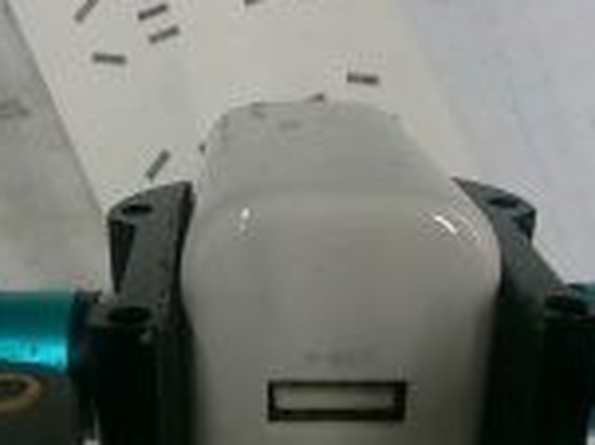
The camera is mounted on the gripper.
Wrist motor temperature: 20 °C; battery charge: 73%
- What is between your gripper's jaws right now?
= A white USB charger is between my gripper's black jaws.
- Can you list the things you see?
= I see a white USB charger, black gripper jaws, teal metallic parts at the sides, and a pale sheet with small dark dashes on it.
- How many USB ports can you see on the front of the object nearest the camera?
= One port.
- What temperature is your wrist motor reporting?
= My wrist motor is reporting 20 °C.
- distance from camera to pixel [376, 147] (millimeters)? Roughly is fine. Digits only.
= 102
